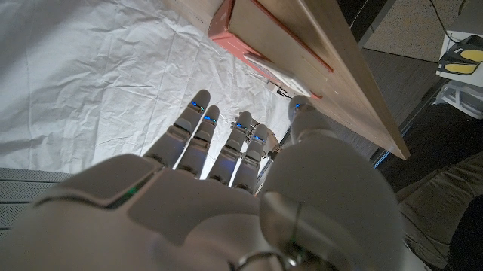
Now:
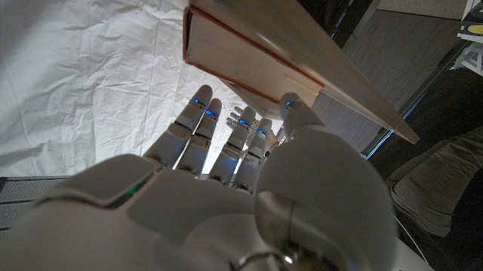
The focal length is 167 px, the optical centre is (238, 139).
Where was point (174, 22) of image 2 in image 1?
[189, 35]
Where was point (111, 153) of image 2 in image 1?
[110, 153]
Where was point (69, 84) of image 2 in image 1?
[83, 80]
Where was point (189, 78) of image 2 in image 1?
[195, 88]
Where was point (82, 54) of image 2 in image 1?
[100, 54]
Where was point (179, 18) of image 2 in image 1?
[193, 32]
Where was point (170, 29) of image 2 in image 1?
[185, 42]
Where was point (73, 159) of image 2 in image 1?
[71, 155]
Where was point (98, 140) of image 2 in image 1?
[99, 138]
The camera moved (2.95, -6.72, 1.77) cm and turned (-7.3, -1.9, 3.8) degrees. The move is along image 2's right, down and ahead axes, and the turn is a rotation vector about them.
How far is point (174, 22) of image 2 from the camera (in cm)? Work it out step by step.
Same point in image 1: (189, 35)
Lens distortion: small, but non-square pixels can throw off triangulation
Depth by eye ≈ 67.7 cm
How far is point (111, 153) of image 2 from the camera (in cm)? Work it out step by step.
Same point in image 1: (110, 153)
Lens distortion: small
Corrected for the turn = (110, 153) rotated by (7.3, 1.9, -3.8) degrees = (120, 140)
Shift in y = 140 - 153 = -13 px
Pixels from centre = 140 - 139 = 1 px
Depth = (focal length · move down - pixels from centre · move ahead) / shift = (167 · (-6.72) - 1 · 1.77) / (-13) = (-1122.24 - 1.77) / (-13) = -1124.01 / (-13) = 86.5 cm
